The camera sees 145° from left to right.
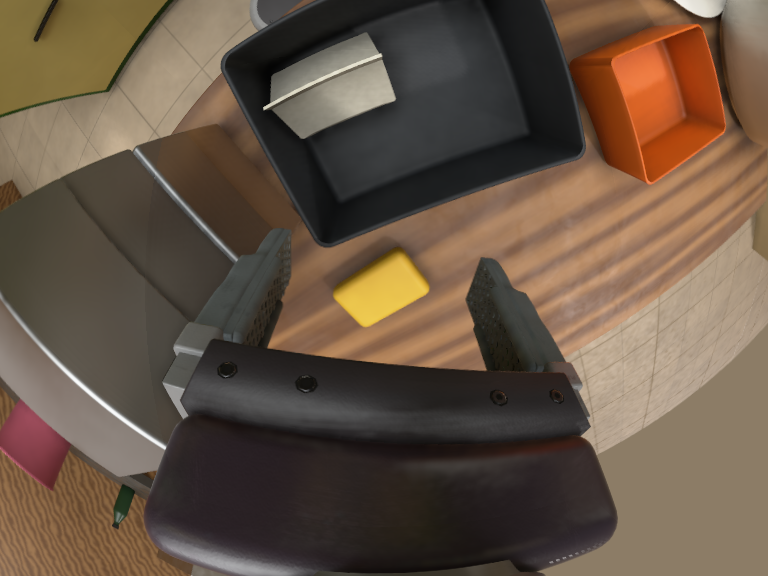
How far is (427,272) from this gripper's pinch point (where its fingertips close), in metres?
0.173

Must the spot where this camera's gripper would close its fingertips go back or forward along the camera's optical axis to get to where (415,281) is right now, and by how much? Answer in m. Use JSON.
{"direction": "forward", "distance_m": 0.147}

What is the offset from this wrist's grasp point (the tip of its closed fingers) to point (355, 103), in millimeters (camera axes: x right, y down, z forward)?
(-20, -120, 34)

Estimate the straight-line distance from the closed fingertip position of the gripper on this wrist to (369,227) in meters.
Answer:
0.052

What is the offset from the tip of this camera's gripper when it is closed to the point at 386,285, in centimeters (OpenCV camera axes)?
(0.2, 0.9, 15.0)

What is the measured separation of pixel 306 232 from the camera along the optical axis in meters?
0.293

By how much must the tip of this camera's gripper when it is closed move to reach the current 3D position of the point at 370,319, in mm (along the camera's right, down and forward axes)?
(-15, 45, 174)

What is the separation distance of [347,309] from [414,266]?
85 mm

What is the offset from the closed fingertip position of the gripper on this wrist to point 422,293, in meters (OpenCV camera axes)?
(0.039, 0.017, 0.156)

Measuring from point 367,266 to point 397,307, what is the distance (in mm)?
54

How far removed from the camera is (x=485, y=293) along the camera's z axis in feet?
0.452

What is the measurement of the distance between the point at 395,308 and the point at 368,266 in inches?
2.12

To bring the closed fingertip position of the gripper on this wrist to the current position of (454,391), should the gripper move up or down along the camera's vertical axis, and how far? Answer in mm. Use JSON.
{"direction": "down", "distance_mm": 34}

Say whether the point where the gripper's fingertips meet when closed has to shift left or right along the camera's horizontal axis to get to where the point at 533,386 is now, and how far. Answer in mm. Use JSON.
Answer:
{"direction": "right", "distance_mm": 38}

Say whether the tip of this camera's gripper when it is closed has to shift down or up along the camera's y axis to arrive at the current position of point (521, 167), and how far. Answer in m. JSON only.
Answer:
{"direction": "up", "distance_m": 0.069}

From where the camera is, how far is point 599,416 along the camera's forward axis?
2053mm

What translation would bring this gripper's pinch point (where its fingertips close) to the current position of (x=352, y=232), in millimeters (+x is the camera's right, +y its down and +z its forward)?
(-21, -26, 46)

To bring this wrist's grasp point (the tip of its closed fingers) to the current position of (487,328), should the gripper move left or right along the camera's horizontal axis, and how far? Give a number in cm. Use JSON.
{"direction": "right", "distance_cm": 4.6}

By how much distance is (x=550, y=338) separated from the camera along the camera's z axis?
0.332ft

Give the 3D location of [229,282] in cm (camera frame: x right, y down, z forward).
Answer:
(-5.5, -0.2, 9.8)
